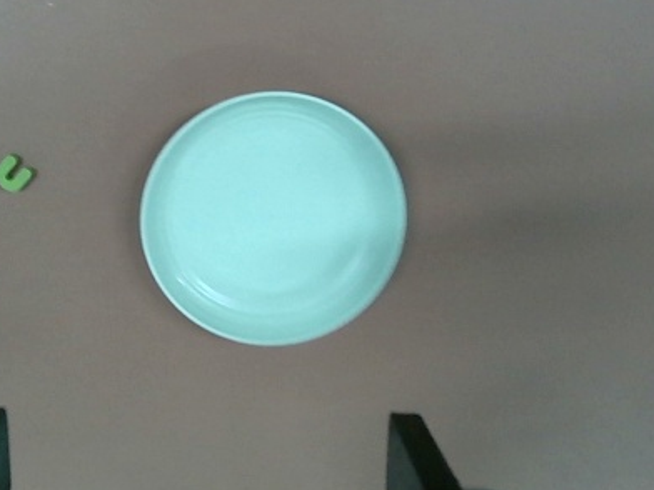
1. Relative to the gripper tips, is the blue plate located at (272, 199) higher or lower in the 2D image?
higher
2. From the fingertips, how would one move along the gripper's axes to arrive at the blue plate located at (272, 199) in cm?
right by 3.5 centimetres, then up by 1.6 centimetres, then forward by 33.9 centimetres
